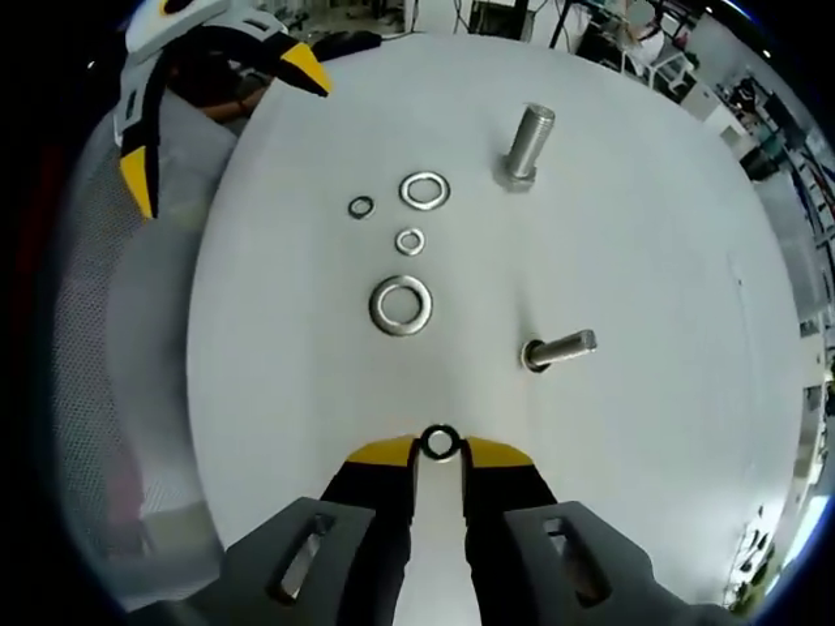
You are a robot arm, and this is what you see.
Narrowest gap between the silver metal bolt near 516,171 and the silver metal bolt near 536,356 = 0.103 meters
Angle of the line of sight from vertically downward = 15°
